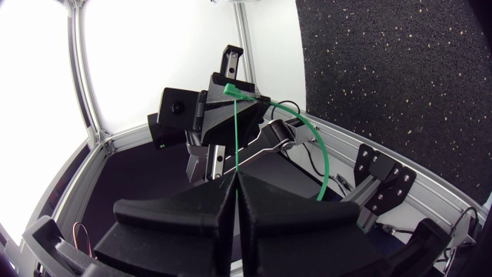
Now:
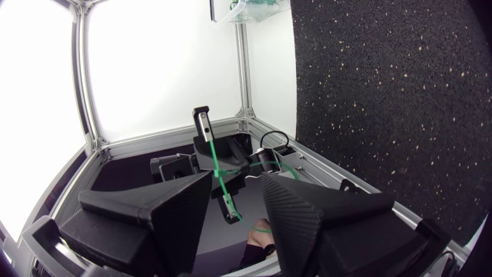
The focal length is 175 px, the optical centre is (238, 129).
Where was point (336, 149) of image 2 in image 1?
[350, 115]
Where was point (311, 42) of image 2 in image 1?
[315, 13]
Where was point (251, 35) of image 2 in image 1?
[251, 14]
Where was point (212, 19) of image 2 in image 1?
[212, 1]
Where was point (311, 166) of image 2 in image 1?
[325, 136]
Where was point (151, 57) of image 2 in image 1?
[150, 43]
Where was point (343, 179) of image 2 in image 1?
[360, 144]
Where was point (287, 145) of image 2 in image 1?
[299, 117]
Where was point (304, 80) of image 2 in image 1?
[310, 50]
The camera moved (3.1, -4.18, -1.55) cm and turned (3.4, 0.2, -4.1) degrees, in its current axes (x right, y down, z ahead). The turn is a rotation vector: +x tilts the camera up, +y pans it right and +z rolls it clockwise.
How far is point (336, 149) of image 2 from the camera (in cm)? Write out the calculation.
In image 1: (350, 115)
Lens distortion: too large to triangulate
Depth ≈ 38.1 cm
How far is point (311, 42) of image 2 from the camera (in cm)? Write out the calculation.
In image 1: (315, 13)
Lens distortion: too large to triangulate
Depth ≈ 37.3 cm
